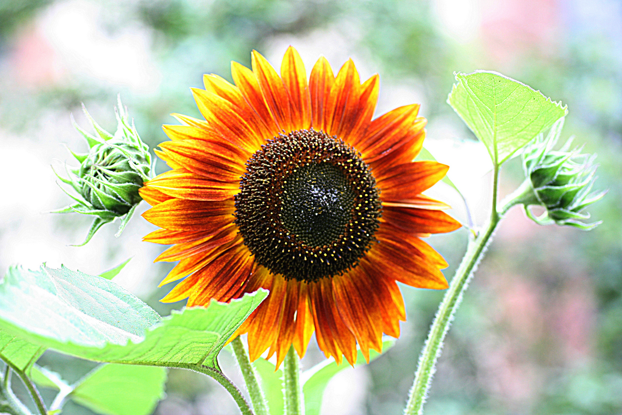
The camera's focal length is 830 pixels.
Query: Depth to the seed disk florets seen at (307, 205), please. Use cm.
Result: 36.3
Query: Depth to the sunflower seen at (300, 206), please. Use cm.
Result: 36.3
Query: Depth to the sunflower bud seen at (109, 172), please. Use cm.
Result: 33.5
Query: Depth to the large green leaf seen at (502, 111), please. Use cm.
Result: 33.8
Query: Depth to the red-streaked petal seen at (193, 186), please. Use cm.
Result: 34.3
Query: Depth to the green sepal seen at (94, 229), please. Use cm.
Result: 33.6
